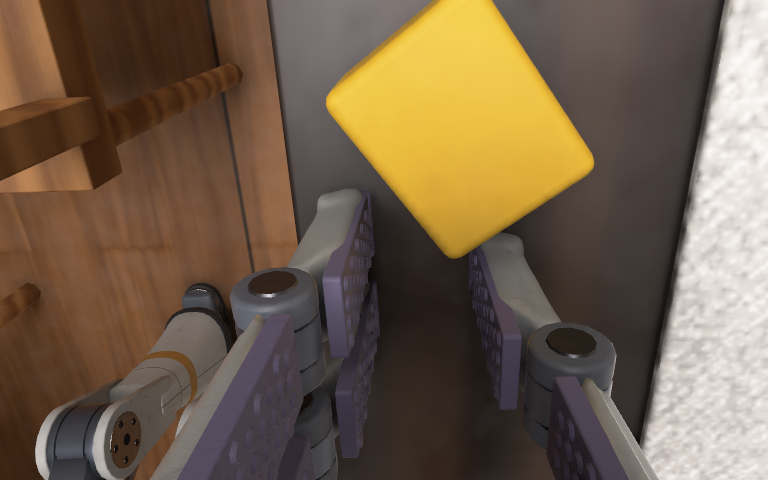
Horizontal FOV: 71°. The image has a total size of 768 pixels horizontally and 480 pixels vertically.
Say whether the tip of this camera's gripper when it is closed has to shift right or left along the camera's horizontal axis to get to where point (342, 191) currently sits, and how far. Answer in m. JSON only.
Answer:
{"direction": "left", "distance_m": 0.020}

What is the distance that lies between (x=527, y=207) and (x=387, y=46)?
42mm

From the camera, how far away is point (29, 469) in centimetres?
126.5

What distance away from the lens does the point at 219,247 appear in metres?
0.99

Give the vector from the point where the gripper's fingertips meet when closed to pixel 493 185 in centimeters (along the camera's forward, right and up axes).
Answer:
(-2.5, 1.2, 2.5)

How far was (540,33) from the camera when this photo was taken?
12.3 centimetres

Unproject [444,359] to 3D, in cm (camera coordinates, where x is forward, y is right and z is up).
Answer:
(16.1, 1.8, -3.6)

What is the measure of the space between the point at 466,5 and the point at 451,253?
0.158 feet

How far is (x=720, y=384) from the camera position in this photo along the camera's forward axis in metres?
0.15

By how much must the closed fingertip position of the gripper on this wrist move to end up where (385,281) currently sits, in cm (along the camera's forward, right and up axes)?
(2.0, -0.9, 0.2)

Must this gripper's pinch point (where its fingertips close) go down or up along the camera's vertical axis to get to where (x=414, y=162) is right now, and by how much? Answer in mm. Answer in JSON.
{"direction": "up", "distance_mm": 29}

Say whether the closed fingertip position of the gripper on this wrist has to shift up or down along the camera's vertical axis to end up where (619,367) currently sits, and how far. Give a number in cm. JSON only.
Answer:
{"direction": "down", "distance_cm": 2.4}

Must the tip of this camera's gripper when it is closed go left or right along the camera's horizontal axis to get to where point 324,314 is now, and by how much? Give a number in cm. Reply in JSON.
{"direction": "left", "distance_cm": 2.1}

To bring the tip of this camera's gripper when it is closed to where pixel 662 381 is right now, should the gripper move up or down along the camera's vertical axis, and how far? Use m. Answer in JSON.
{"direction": "down", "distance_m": 0.026}

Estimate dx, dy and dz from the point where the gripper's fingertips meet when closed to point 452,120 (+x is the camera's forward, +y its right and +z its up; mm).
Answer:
(-30, 3, 37)

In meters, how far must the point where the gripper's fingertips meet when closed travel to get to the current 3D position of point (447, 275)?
0.02

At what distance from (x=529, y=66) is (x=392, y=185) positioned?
0.111 ft

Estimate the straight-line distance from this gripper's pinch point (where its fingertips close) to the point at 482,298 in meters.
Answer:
0.02

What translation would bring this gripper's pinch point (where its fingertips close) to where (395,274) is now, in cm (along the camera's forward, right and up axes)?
(1.9, -0.6, 0.4)

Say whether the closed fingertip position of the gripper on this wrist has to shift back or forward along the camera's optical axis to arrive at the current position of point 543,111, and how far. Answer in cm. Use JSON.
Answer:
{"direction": "back", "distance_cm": 3.1}
